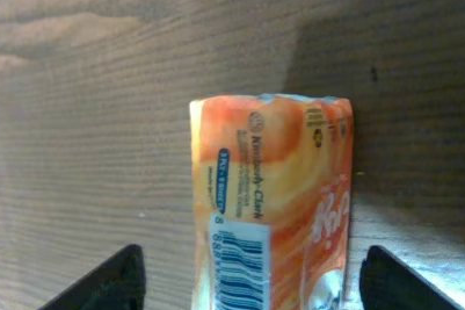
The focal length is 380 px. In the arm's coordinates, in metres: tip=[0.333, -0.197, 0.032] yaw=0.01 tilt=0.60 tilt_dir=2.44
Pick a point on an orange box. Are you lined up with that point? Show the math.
Orange box: pixel (271, 150)
Going straight down, the gripper lands at: (246, 267)
Gap right in the picture ≈ 0.011 m
Gap up in the picture ≈ 0.031 m
Picture right, in the arm's axes = (cos(yaw), sin(yaw)) = (cos(0.01), sin(0.01)) = (1.000, 0.010)
Picture up, in the arm's axes = (-sin(yaw), cos(yaw)) = (-0.010, 1.000)
Move = gap right × picture right + gap up × picture up = 0.011 × (1.000, 0.010) + 0.031 × (-0.010, 1.000) = (0.011, 0.031) m
Goal = tip + move = (0.333, -0.197) + (0.011, 0.031) = (0.344, -0.166) m
Distance to move = √(0.011² + 0.031²) = 0.033 m
Lined up (within 0.02 m)? 0.033 ≥ 0.02, so no
